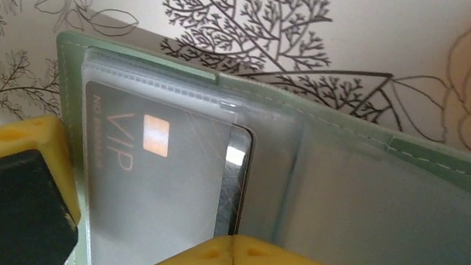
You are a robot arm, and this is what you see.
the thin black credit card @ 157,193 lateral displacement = 0.9 inches to the left
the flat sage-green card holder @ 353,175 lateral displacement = 1.1 inches to the right
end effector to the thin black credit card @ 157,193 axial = 0.6 inches
